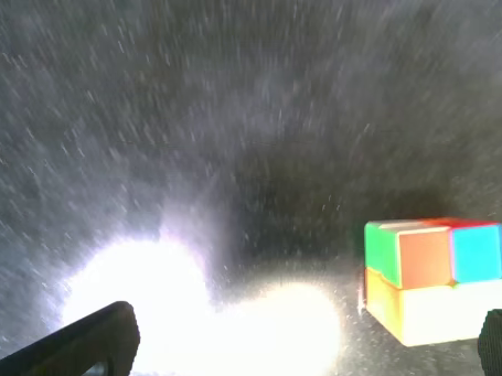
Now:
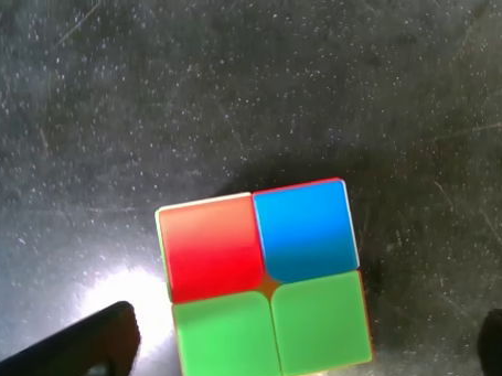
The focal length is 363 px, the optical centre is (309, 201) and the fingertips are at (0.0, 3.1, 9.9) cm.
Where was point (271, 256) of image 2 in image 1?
[457, 266]
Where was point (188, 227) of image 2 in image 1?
[413, 245]
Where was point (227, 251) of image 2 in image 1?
[433, 261]
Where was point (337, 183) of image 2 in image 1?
[496, 226]
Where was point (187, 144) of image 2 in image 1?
[361, 180]
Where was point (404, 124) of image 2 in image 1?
out of view
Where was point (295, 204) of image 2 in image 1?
[473, 236]
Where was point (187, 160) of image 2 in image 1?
[361, 190]
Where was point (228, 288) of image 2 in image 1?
[433, 282]
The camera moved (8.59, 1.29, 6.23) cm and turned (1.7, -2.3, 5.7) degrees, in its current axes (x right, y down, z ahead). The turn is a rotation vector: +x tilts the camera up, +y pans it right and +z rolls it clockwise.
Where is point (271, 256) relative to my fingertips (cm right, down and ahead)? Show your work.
Match in image 1: (457, 266)
Lens distortion: small
Without the rotation = (457, 266) rotated by (-1.7, 2.3, -5.7) degrees = (482, 262)
Disparity in x = 482 - 271 = 211 px
Pixels from centre = 482 - 309 = 173 px
Depth = (focal length * move right - pixels from centre * move ahead) / disparity = (363 * 8.59 - 173 * 6.23) / 211 = (3118.17 - 1077.79) / 211 = 2040.38 / 211 = 9.7 cm
Right of the camera = (x - centre x) * depth / focal length = (271 - 309) * 9.7 / 363 = -1.0 cm
Down from the camera = (y - centre y) * depth / focal length = (256 - 201) * 9.7 / 363 = 1.5 cm
From the fingertips = (right, down, depth) - fingertips = (-1.0, 1.5, 9.7) - (0.0, 3.1, 9.9) = (-1.0, -1.6, -0.2) cm
Would the fingertips close on that exact spot? maybe
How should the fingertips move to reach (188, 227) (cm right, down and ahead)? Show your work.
Match in image 1: (413, 245)
Lens distortion: small
Without the rotation = (413, 245) rotated by (-1.7, 2.3, -5.7) degrees = (434, 245)
Disparity in x = 434 - 188 = 246 px
Pixels from centre = 434 - 309 = 125 px
Depth = (focal length * move right - pixels from centre * move ahead) / disparity = (363 * 8.59 - 125 * 6.23) / 246 = (3118.17 - 778.75) / 246 = 2339.42 / 246 = 9.5 cm
Right of the camera = (x - centre x) * depth / focal length = (188 - 309) * 9.5 / 363 = -3.2 cm
Down from the camera = (y - centre y) * depth / focal length = (227 - 201) * 9.5 / 363 = 0.7 cm
From the fingertips = (right, down, depth) - fingertips = (-3.2, 0.7, 9.5) - (0.0, 3.1, 9.9) = (-3.2, -2.4, -0.4) cm
Would the fingertips close on that exact spot? no
